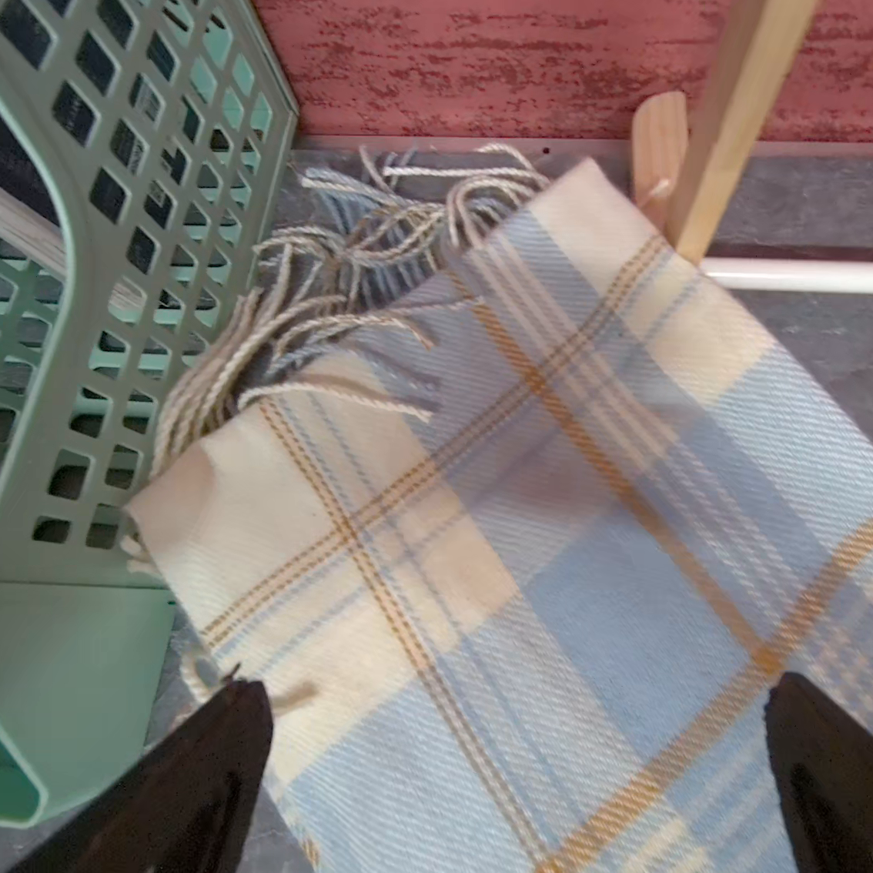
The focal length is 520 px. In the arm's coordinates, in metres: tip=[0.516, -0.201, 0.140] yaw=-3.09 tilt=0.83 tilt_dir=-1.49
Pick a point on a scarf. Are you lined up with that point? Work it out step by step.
Scarf: pixel (503, 509)
Going straight down, the gripper lands at: (526, 656)
Gap right in the image ~ -0.008 m
Gap up in the image ~ 0.054 m
Image right, in the arm's axes = (cos(yaw), sin(yaw)) = (cos(-3.09), sin(-3.09)) = (-0.999, -0.052)
Image up, in the arm's axes = (-sin(yaw), cos(yaw)) = (0.052, -0.999)
Move = gap right * image right + gap up * image up = -0.008 * (-0.999, -0.052) + 0.054 * (0.052, -0.999) = (0.011, -0.054) m
Target = tip + move = (0.516, -0.201) + (0.011, -0.054) = (0.527, -0.255) m
Length of the move = sqrt(0.011**2 + (-0.054)**2) = 0.055 m
Lined up (within 0.02 m)? 0.055 >= 0.02, so no
